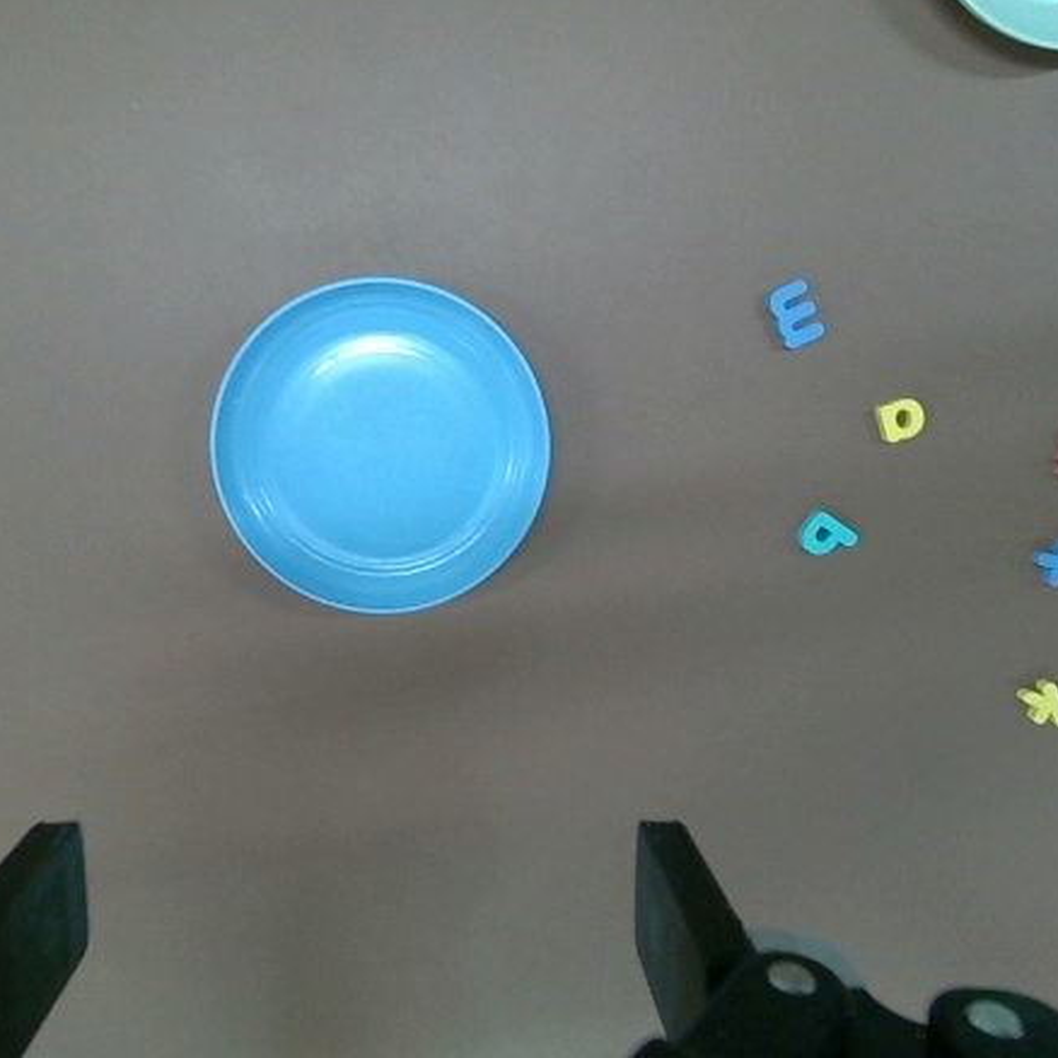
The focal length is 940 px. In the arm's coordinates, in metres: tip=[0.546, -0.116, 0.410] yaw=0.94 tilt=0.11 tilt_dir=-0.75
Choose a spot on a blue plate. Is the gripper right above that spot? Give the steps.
Blue plate: at (380, 428)
Spot straight below the gripper: (414, 457)
Error right in the image ~ -0.019 m
Error up in the image ~ 0.018 m
Image right, in the arm's axes = (cos(yaw), sin(yaw)) = (cos(0.94), sin(0.94)) = (0.590, 0.808)
Image up, in the arm's axes = (-sin(yaw), cos(yaw)) = (-0.808, 0.590)
Move = error right * image right + error up * image up = -0.019 * (0.590, 0.808) + 0.018 * (-0.808, 0.590) = (-0.026, -0.005) m
Target = tip + move = (0.546, -0.116) + (-0.026, -0.005) = (0.520, -0.121) m
Length of the move = sqrt((-0.026)**2 + (-0.005)**2) = 0.026 m
Lined up (within 0.02 m)? 0.026 >= 0.02, so no
